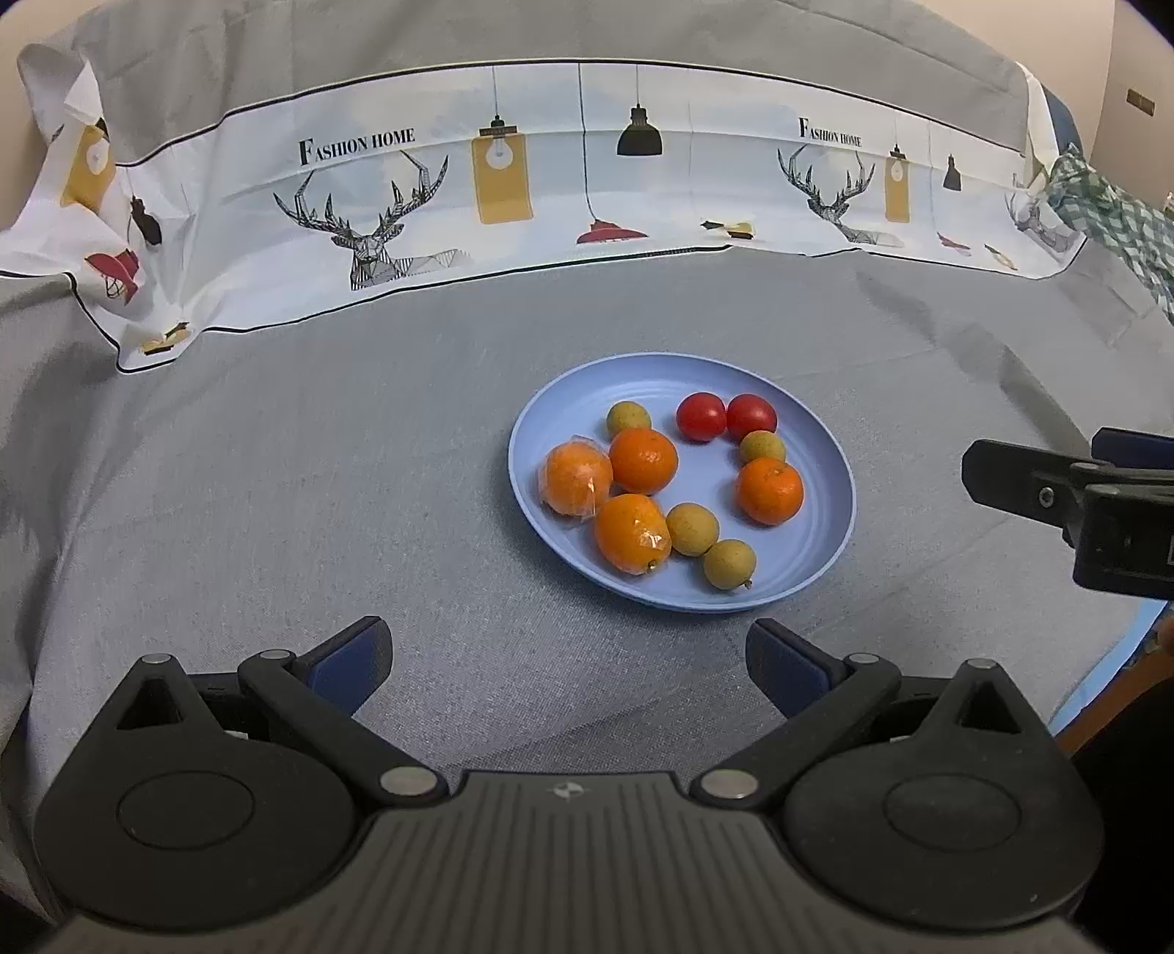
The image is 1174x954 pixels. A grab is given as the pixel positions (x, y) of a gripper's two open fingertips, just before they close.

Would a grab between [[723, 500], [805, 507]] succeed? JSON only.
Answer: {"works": true}

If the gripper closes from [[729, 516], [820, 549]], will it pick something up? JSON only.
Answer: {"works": false, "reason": "slips"}

